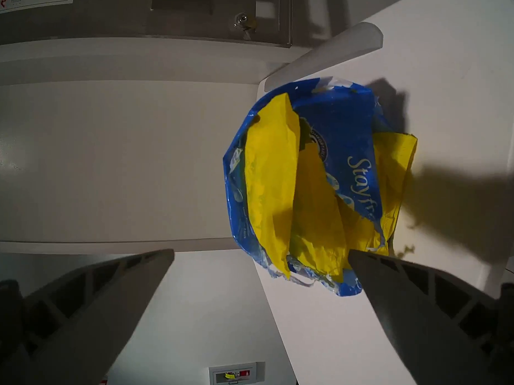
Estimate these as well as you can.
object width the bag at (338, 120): 13 cm
